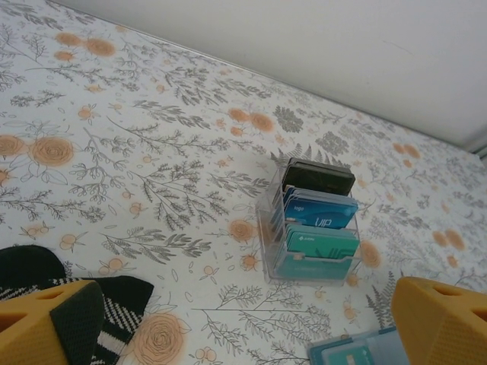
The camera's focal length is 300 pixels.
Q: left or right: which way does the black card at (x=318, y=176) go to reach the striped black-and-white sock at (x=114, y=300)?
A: left
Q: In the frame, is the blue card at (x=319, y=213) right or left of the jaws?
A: right
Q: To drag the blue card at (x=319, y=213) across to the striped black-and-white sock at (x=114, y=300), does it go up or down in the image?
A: down
